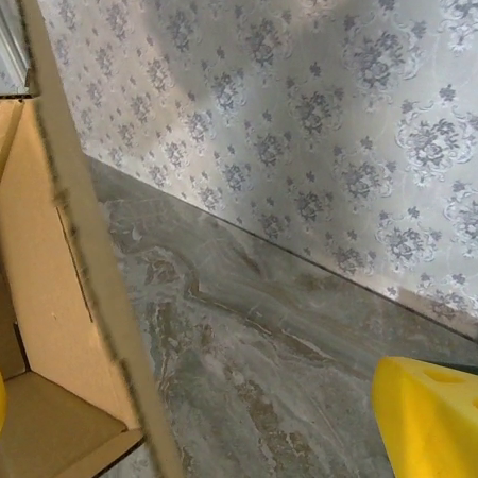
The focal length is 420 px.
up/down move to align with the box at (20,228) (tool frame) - 5.2 cm down
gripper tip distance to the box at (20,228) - 22.4 cm
